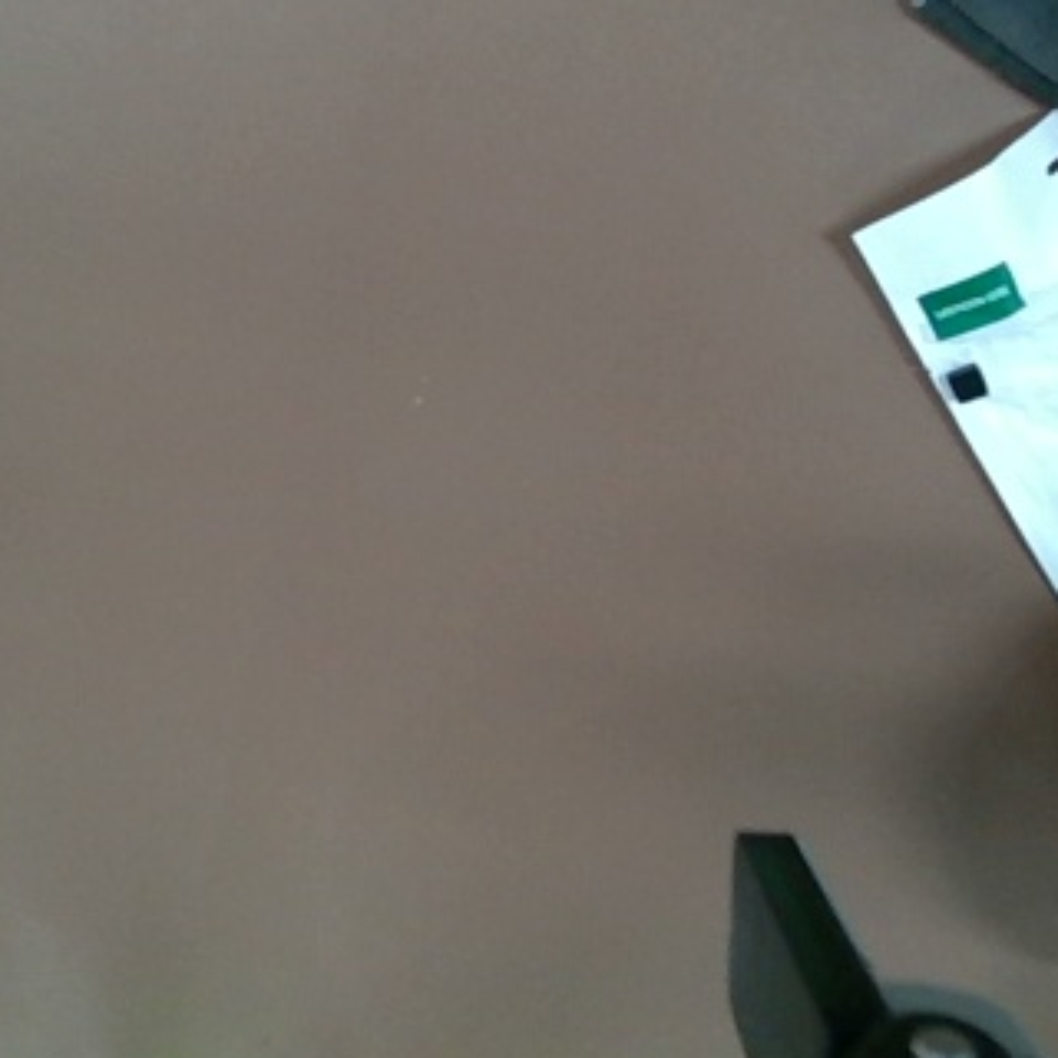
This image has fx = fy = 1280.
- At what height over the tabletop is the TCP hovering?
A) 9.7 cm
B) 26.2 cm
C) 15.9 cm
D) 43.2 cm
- D
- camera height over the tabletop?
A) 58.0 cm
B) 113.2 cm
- A
